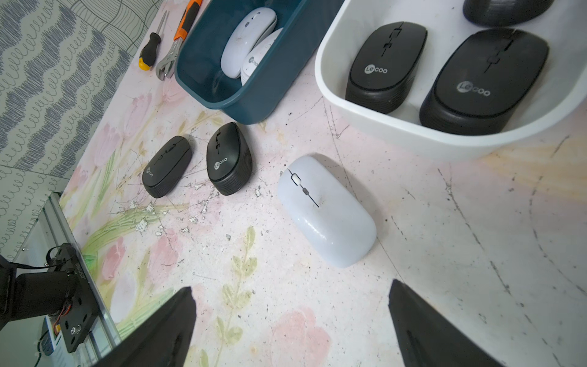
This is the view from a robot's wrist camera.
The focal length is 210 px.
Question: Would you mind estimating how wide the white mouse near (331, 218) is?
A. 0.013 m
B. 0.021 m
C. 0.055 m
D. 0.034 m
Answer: C. 0.055 m

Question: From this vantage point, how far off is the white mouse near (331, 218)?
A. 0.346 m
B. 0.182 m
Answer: B. 0.182 m

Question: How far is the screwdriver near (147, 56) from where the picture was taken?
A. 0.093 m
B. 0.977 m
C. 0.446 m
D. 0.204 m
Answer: C. 0.446 m

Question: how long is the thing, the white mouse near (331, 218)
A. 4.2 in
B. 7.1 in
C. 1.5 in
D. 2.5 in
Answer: A. 4.2 in

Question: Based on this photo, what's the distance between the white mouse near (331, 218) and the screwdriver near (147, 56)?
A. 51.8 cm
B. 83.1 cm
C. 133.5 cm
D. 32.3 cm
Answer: A. 51.8 cm

